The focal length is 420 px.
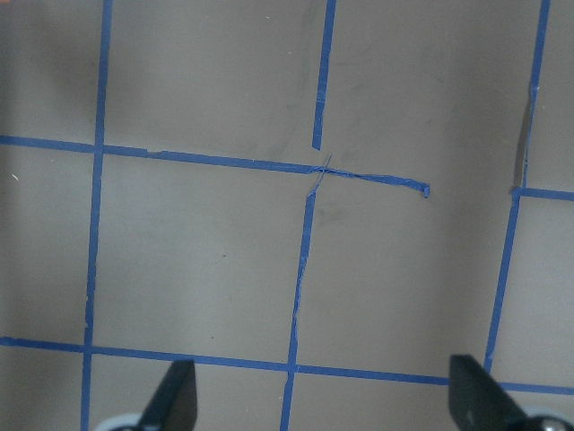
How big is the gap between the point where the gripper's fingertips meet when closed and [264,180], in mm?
333

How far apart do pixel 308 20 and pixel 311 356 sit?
0.39 meters

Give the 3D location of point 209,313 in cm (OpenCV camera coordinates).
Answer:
(-9.3, 11.5, 49.3)

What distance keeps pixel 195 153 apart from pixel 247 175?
0.06m

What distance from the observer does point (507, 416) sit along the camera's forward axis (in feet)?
0.36

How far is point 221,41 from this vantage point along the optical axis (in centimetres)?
45.7

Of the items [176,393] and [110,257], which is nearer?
[176,393]

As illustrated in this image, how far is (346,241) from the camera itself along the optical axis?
48.5 cm

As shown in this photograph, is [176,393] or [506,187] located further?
[506,187]

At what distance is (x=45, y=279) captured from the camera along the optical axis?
486 mm

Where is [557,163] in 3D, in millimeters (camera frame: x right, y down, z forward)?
(310, -61, 477)

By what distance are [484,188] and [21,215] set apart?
1.749 ft

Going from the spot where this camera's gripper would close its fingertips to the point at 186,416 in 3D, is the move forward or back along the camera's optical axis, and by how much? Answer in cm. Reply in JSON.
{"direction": "back", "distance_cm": 2.8}

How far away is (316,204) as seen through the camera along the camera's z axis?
47.9 centimetres

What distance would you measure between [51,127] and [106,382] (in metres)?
0.31

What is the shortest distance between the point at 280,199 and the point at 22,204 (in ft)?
0.97

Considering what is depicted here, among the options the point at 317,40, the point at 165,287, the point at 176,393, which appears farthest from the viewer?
the point at 165,287

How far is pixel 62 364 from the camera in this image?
49.8 cm

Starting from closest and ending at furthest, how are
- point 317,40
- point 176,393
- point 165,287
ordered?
point 176,393 → point 317,40 → point 165,287

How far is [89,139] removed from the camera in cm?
46.8

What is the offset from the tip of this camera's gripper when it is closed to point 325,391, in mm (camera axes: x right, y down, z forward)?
(33, 155, 346)

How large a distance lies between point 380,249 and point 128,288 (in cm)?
29.9

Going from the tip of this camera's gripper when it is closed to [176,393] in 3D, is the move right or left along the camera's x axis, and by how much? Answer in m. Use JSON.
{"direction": "left", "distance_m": 0.045}

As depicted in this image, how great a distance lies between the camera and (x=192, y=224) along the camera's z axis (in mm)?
480

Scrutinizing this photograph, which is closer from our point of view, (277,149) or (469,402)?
(469,402)

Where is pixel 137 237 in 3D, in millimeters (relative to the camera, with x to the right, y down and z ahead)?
(-174, 24, 481)

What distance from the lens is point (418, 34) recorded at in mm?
458
